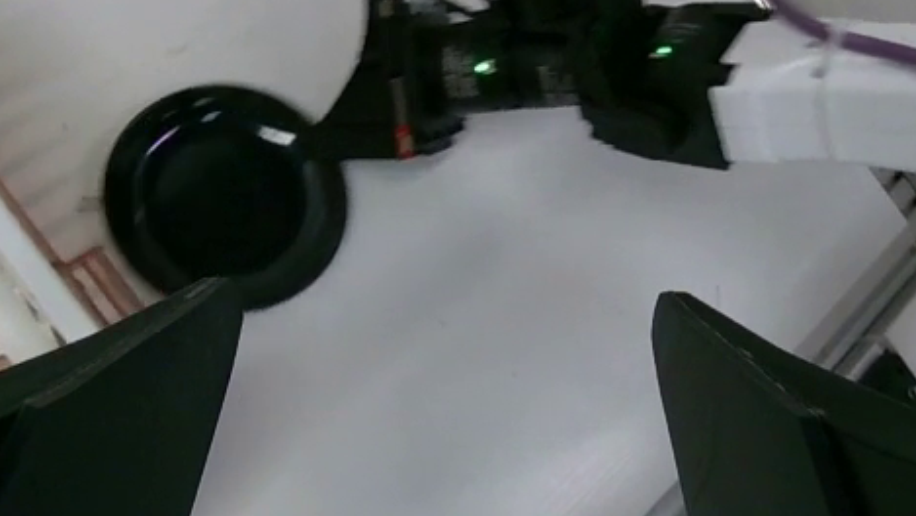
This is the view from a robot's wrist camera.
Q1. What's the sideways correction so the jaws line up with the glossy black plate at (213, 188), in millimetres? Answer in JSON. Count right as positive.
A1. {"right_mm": -161}

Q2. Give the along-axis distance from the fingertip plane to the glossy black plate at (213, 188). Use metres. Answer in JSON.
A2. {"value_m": 0.240}

